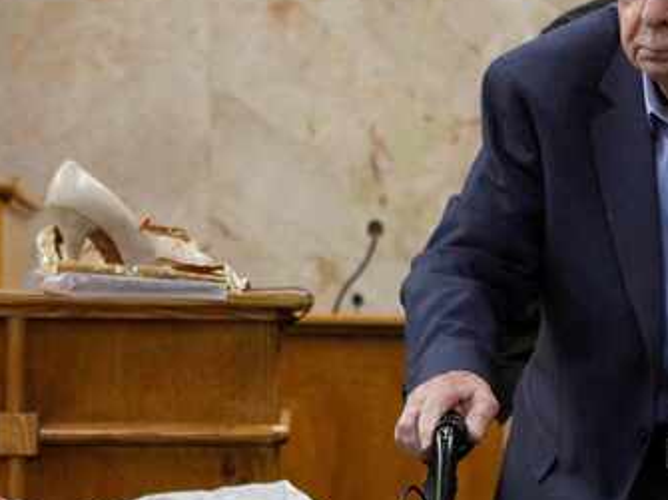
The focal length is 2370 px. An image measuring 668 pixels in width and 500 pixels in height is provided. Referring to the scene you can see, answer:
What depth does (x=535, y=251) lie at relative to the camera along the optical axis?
8.22ft

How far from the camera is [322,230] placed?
256 inches

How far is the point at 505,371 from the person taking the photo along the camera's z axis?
280cm

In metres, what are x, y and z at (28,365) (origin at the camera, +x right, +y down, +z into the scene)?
(-0.43, 0.16, 3.35)

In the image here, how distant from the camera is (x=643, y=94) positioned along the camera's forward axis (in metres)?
2.43

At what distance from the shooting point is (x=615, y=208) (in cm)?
240

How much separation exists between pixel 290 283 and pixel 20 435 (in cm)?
316

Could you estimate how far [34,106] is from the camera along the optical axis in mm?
6524

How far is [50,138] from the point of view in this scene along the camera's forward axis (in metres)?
6.52

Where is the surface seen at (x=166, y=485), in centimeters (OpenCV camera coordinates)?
(-24, 33, 334)

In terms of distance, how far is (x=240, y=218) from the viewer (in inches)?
256

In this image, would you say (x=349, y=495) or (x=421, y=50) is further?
(x=421, y=50)

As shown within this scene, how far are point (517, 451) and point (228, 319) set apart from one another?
93cm

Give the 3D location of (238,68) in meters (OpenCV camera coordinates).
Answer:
(-0.26, -0.50, 6.55)

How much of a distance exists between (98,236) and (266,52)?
3.16 metres

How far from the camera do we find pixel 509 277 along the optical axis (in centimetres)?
249

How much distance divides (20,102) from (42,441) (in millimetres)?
3295

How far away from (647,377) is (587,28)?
40cm

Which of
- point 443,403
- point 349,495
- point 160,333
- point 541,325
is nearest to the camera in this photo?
point 443,403

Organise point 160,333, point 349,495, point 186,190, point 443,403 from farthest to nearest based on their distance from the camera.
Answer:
point 186,190 > point 349,495 > point 160,333 > point 443,403

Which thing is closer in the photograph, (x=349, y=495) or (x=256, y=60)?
(x=349, y=495)

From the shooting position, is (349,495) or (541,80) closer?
(541,80)

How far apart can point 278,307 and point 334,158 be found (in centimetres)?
322
